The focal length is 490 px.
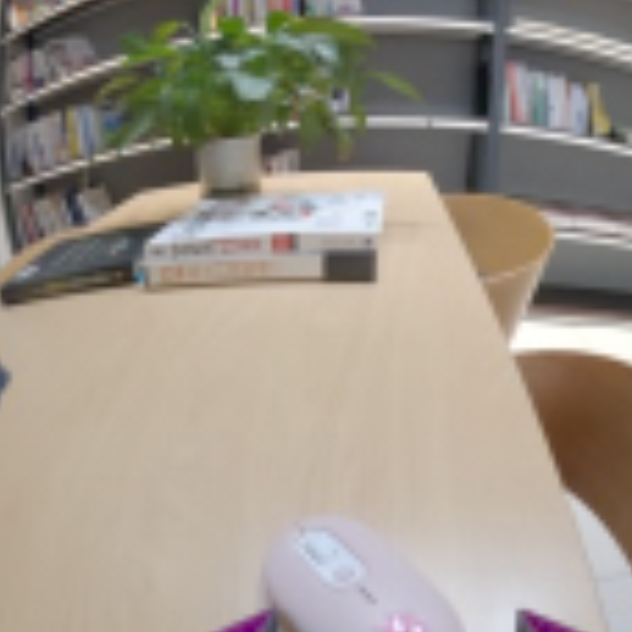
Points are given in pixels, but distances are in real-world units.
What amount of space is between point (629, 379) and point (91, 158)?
2.147 metres

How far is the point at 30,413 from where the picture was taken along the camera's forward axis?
354mm

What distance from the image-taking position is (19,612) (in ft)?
0.624

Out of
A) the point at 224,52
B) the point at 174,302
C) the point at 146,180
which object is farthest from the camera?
the point at 146,180

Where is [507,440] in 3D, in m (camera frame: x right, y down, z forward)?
(0.121, 0.076, 0.284)

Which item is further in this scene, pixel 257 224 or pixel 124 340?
pixel 257 224

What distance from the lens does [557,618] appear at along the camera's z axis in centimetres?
17.1

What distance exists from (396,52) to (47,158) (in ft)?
5.419

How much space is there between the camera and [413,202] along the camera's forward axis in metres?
0.817

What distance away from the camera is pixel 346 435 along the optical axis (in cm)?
29.9

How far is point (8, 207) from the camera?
2020mm

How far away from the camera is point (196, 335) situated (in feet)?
1.428

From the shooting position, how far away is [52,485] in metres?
0.277

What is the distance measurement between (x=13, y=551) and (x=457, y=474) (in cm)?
27.9

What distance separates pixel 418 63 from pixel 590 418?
74.89 inches

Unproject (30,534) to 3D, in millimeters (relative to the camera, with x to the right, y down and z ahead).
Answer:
(-185, 120, 240)

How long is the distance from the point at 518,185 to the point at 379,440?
82.71 inches

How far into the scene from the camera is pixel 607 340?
6.098 ft

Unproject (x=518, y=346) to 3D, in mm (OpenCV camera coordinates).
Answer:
(805, 99, 1831)

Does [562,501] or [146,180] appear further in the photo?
[146,180]

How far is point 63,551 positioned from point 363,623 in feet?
0.606

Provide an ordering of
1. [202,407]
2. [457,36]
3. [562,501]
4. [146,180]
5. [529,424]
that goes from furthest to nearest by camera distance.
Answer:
[146,180] → [457,36] → [202,407] → [529,424] → [562,501]

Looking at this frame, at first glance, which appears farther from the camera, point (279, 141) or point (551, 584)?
point (279, 141)
